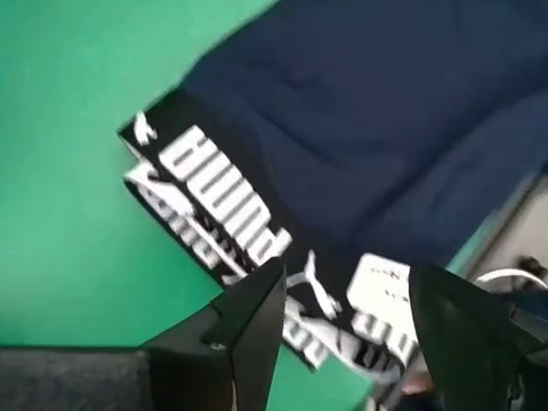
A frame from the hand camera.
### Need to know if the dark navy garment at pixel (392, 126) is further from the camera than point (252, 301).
yes

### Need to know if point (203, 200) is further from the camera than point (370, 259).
no

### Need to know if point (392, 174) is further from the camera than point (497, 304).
yes

